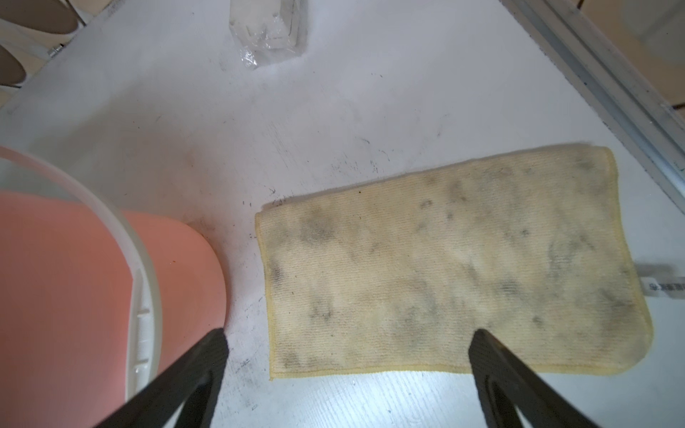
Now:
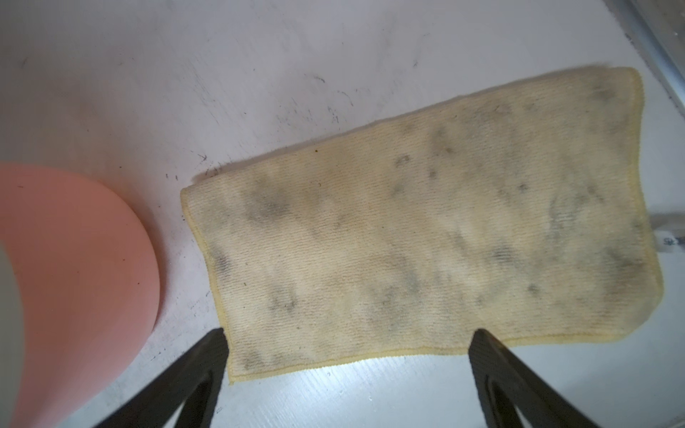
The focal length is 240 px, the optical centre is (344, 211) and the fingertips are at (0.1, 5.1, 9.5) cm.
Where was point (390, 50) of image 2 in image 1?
[420, 124]
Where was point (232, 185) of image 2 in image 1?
[294, 212]
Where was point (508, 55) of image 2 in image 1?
[509, 132]
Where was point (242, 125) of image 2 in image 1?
[305, 169]
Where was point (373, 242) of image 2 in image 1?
[400, 267]
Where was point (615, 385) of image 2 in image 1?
[621, 422]
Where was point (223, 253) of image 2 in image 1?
[279, 266]
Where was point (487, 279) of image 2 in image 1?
[496, 307]
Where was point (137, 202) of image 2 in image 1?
[218, 220]
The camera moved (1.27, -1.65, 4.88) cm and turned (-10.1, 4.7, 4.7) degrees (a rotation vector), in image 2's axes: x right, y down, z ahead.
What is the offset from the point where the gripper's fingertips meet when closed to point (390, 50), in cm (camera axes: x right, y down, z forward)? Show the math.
In image 1: (420, 124)
Lens distortion: small, but non-square pixels can throw off triangulation
Depth by eye ≈ 16.8 cm
Right of the camera ≈ 3.2 cm
Down from the camera ≈ -10.5 cm
Offset = (right, down, depth) - fingertips = (3.2, -10.5, 16.8) - (0.1, 5.1, 9.5) = (3.1, -15.6, 7.3) cm
Would closing now pinch that exact spot? no
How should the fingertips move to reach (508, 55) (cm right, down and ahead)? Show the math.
In image 1: (509, 132)
Lens distortion: small
Corrected for the turn = (509, 132) rotated by (10.1, -4.7, -4.7) degrees = (484, 74)
Parallax in x = 484 - 508 = -24 px
Pixels from centre = 484 - 344 = 140 px
Depth = (focal length · move right - pixels from centre · move ahead) / parallax = (240 · 1.27 - 140 · 4.88) / (-24) = (304.8 - 683.2) / (-24) = -378.4 / (-24) = 15.8 cm
Right of the camera ≈ 10.8 cm
Down from the camera ≈ -9.6 cm
Offset = (right, down, depth) - fingertips = (10.8, -9.6, 15.8) - (0.1, 5.1, 9.5) = (10.7, -14.7, 6.3) cm
Would closing now pinch that exact spot? no
